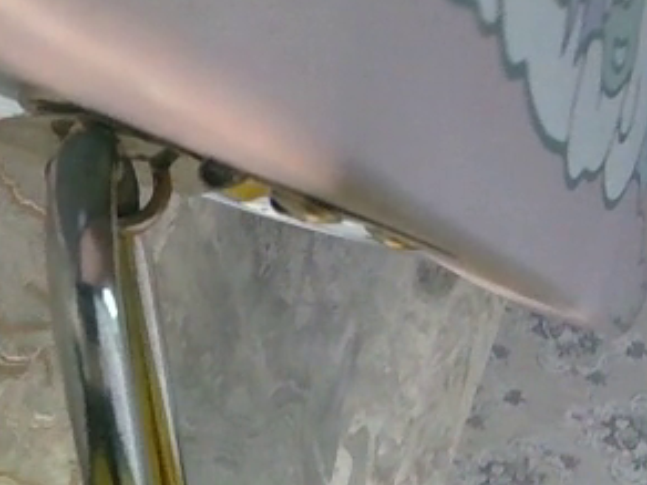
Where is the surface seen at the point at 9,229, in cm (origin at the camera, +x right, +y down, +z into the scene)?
(-4.9, -0.2, 13.1)

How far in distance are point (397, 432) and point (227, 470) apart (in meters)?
0.176

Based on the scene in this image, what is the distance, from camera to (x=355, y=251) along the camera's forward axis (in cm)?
28.2

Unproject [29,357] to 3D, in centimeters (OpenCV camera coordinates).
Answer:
(-5.1, 2.0, 14.5)

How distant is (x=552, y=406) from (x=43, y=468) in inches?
20.54

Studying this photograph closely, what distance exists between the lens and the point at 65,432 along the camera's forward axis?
0.527ft

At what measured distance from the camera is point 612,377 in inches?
24.68

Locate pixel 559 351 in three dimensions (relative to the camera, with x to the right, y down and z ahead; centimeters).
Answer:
(16.2, 7.6, 64.1)

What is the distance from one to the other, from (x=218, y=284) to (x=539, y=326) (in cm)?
48.3

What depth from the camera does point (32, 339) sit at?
0.473 ft

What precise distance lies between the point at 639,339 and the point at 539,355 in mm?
65

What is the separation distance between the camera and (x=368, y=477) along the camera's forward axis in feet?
1.239

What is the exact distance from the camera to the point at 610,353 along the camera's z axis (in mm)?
632

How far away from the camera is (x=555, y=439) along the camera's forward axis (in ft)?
2.047

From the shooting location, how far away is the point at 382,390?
14.07 inches

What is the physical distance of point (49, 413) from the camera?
15.4 cm
